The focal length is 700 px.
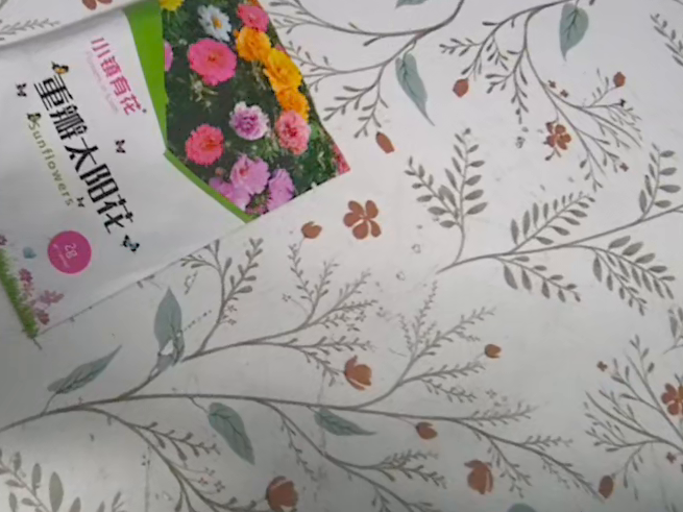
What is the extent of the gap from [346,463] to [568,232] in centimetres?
14.4

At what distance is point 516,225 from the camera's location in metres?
0.332

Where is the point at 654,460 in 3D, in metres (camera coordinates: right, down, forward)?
(0.114, 0.075, 0.319)

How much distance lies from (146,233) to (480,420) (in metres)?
0.142

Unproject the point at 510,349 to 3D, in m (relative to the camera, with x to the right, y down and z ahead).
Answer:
(0.061, 0.035, 0.308)

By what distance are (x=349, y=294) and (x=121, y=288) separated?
9.0 cm

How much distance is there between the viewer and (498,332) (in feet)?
1.014

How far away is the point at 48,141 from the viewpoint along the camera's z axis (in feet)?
0.818

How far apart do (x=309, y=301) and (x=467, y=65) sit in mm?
139

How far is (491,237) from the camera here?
32.5 centimetres

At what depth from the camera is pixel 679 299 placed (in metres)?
0.354

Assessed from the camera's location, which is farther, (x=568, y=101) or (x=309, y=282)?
(x=568, y=101)

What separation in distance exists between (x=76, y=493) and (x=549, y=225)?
0.736 feet

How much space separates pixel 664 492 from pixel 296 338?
15.3 cm

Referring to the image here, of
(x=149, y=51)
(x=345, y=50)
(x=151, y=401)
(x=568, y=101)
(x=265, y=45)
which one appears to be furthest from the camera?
(x=568, y=101)

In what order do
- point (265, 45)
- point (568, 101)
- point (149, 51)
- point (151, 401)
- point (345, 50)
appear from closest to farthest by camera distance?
point (151, 401) → point (149, 51) → point (265, 45) → point (345, 50) → point (568, 101)

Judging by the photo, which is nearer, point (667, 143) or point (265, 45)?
point (265, 45)

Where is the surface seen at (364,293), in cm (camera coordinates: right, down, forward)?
(0.6, 1.4, 28.9)

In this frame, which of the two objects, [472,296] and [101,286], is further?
[472,296]

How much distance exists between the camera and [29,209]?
0.238 metres

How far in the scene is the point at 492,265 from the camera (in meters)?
0.320

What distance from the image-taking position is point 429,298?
30.1 centimetres

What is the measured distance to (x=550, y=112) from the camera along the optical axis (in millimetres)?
364
